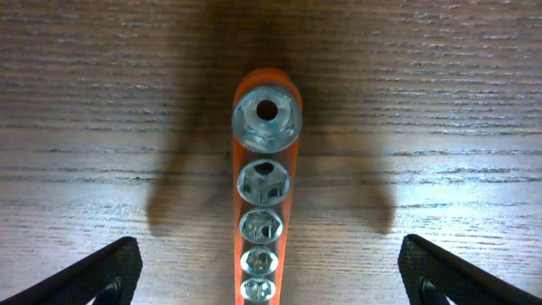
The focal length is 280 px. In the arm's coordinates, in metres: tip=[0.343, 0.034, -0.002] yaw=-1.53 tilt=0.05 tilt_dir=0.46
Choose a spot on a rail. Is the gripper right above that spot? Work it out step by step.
Rail: at (240, 207)
Going straight down, the gripper lands at: (269, 250)
Gap right in the picture ~ -0.007 m
Gap up in the picture ~ 0.024 m
Picture right, in the arm's axes = (cos(yaw), sin(yaw)) = (cos(-1.53), sin(-1.53)) = (0.041, -0.999)
Picture up, in the arm's axes = (-sin(yaw), cos(yaw)) = (0.999, 0.041)
Move = gap right * picture right + gap up * picture up = -0.007 * (0.041, -0.999) + 0.024 * (0.999, 0.041) = (0.024, 0.008) m
Goal = tip + move = (0.343, 0.034) + (0.024, 0.008) = (0.367, 0.042) m
Distance to move = sqrt(0.024**2 + 0.008**2) = 0.025 m
Lined up (within 0.02 m)? 0.025 >= 0.02, so no
